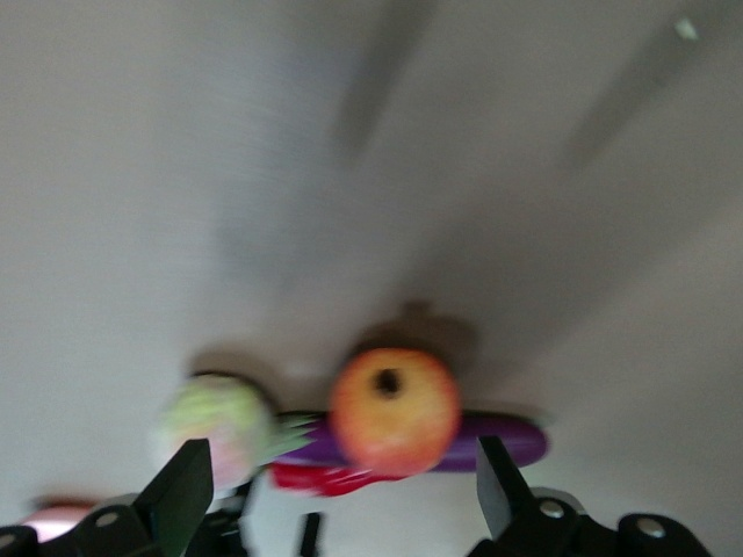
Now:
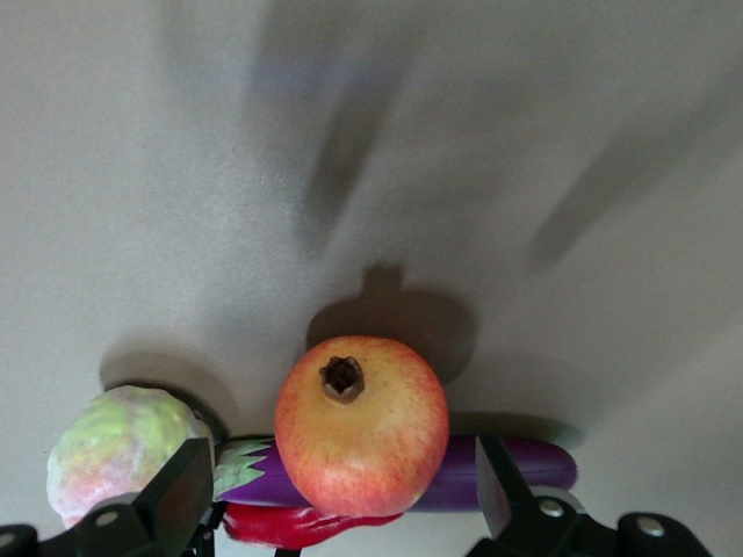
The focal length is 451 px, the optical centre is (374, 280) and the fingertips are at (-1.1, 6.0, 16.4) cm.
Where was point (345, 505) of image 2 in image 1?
[384, 468]
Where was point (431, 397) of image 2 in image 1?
[448, 396]
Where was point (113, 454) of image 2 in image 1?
[209, 428]
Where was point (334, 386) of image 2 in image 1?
[381, 388]
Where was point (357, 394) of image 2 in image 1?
[397, 394]
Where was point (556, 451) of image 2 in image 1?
[534, 430]
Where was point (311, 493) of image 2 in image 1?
[360, 460]
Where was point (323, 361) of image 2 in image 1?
[372, 369]
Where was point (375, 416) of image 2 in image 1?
[409, 409]
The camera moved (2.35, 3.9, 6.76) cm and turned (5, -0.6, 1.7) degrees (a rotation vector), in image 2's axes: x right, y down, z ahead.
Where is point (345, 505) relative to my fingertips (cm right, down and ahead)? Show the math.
Same point in image 1: (384, 468)
Lens distortion: small
With the camera's turn undone = (384, 468) rotated by (-5, 0.6, -1.7) degrees = (396, 516)
Parallax in x = 396 - 345 = 51 px
Pixels from centre = 396 - 374 = 22 px
Depth = (focal length * move right - pixels from centre * move ahead) / parallax = (451 * 2.35 - 22 * 6.76) / 51 = (1059.85 - 148.72) / 51 = 911.13 / 51 = 17.9 cm
Right of the camera = (x - centre x) * depth / focal length = (345 - 374) * 17.9 / 451 = -1.2 cm
Down from the camera = (y - centre y) * depth / focal length = (505 - 280) * 17.9 / 451 = 8.9 cm
Offset = (right, down, depth) - fingertips = (-1.2, 8.9, 17.9) - (-1.1, 6.0, 16.4) = (-0.1, 2.9, 1.5) cm
Between the fingers? no
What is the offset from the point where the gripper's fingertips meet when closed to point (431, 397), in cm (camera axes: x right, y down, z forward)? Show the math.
Same point in image 1: (448, 396)
Lens distortion: small
With the camera's turn undone = (448, 396) rotated by (-5, 0.6, -1.7) degrees = (459, 437)
Parallax in y = 437 - 397 = 40 px
Pixels from centre = 437 - 280 = 157 px
Depth = (focal length * move down - pixels from centre * move ahead) / parallax = (451 * 3.9 - 157 * 6.76) / 40 = (1758.9 - 1061.32) / 40 = 697.58 / 40 = 17.4 cm
Right of the camera = (x - centre x) * depth / focal length = (431 - 374) * 17.4 / 451 = 2.2 cm
Down from the camera = (y - centre y) * depth / focal length = (397 - 280) * 17.4 / 451 = 4.5 cm
Offset = (right, down, depth) - fingertips = (2.2, 4.5, 17.4) - (-1.1, 6.0, 16.4) = (3.3, -1.5, 1.0) cm
Between the fingers? maybe
